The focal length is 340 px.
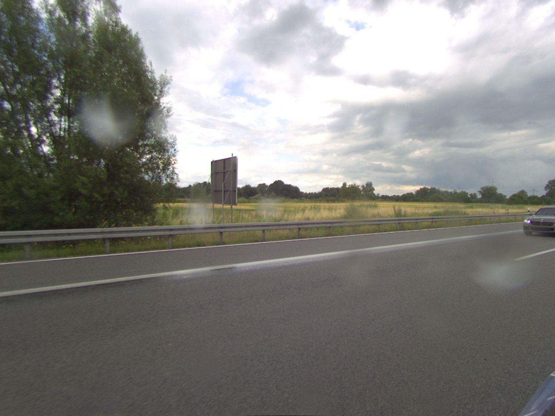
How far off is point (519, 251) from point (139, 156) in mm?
14514

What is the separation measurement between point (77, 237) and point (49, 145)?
4589mm

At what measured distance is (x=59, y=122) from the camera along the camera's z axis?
13.4 metres

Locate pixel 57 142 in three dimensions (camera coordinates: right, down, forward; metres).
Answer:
(-7.90, -2.25, 12.51)

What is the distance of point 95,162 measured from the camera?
41.6 ft

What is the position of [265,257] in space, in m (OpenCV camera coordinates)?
(-0.33, 1.31, 9.46)

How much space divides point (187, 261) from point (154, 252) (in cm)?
228

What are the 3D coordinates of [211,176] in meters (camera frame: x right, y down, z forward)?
(-3.86, -1.81, 20.41)

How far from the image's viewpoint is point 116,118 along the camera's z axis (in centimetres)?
1177

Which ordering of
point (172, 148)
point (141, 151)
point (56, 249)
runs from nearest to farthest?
point (56, 249) → point (141, 151) → point (172, 148)

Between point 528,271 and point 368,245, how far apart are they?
17.3 feet

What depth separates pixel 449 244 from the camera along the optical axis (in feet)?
41.5

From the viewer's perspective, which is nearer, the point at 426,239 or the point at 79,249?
the point at 79,249

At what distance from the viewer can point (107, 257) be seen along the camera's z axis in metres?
9.75

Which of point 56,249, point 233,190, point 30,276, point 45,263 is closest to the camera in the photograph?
point 30,276

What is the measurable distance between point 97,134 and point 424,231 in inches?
646

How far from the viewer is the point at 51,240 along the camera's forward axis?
10007mm

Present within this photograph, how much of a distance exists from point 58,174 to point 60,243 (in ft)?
7.75

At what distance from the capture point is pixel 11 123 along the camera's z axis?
1145 cm

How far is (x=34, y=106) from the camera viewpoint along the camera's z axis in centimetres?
1110

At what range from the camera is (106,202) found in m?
13.5

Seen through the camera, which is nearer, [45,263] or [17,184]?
[45,263]

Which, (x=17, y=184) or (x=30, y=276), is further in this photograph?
(x=17, y=184)
